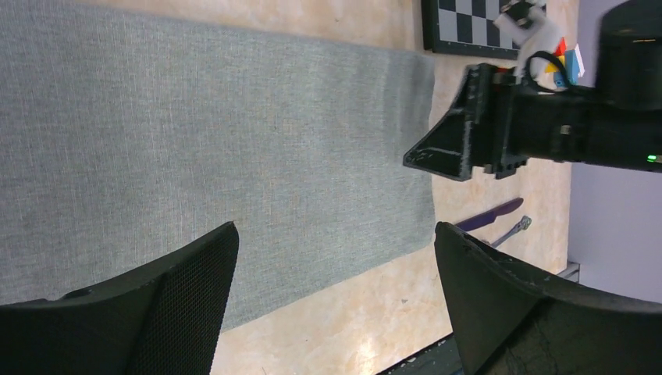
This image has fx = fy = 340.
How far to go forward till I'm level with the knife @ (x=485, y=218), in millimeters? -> Roughly 223 mm
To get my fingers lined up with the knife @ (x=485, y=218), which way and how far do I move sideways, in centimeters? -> 23.4 cm right
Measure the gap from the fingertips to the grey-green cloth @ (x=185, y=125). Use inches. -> Roughly 6.7 in
